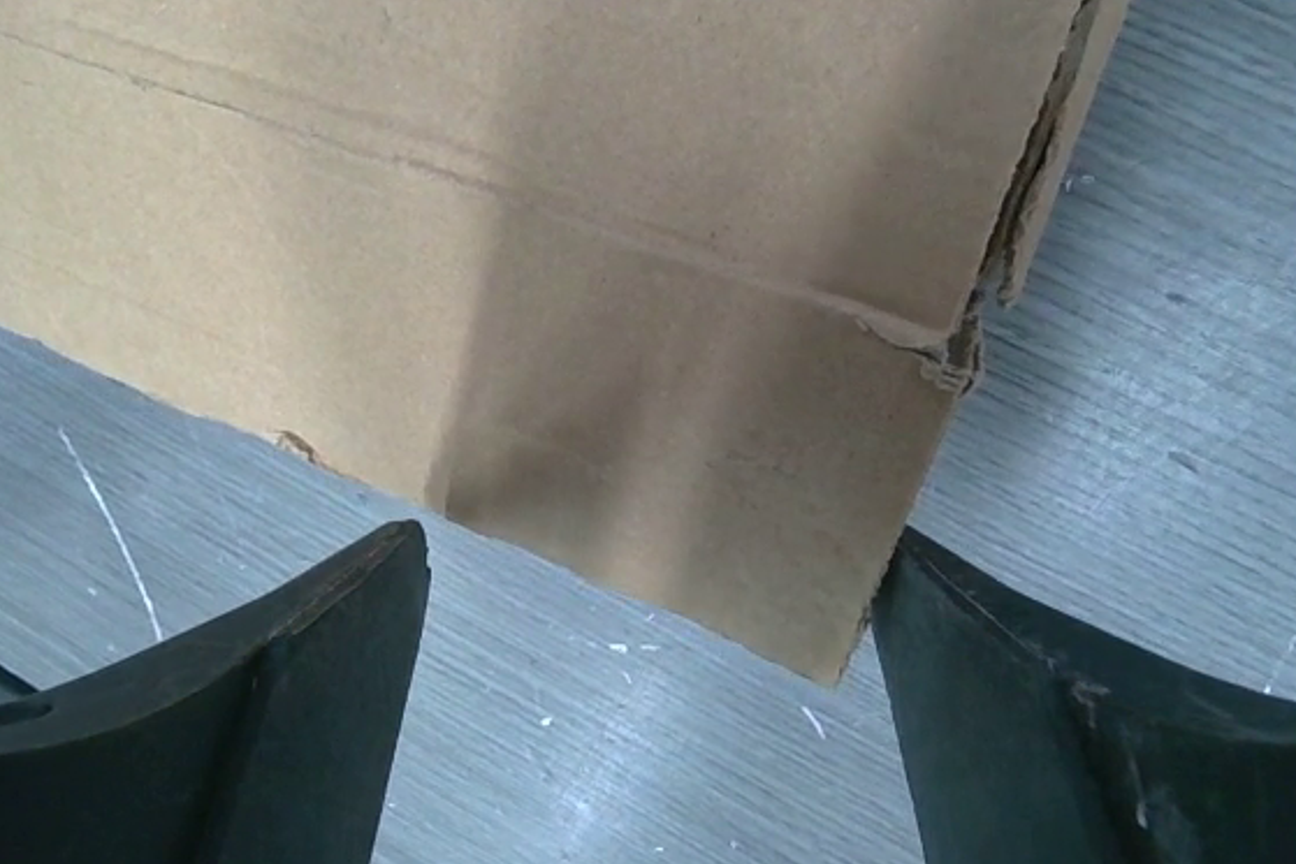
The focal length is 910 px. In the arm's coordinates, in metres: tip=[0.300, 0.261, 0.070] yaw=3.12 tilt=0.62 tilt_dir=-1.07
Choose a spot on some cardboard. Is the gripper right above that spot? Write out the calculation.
Cardboard: at (583, 195)
Where the gripper would land: (637, 534)
Offset right in the image: about -0.003 m
Offset up in the image: about 0.055 m
Image right, in the arm's axes = (cos(yaw), sin(yaw)) = (cos(3.12), sin(3.12)) = (-1.000, 0.022)
Image up, in the arm's axes = (-sin(yaw), cos(yaw)) = (-0.022, -1.000)
Move = offset right * image right + offset up * image up = -0.003 * (-1.000, 0.022) + 0.055 * (-0.022, -1.000) = (0.002, -0.055) m
New position = tip + move = (0.300, 0.261) + (0.002, -0.055) = (0.302, 0.206) m
Length of the move = sqrt(0.002^2 + (-0.055)^2) = 0.055 m
Lined up (within 0.02 m)? 0.055 >= 0.02, so no
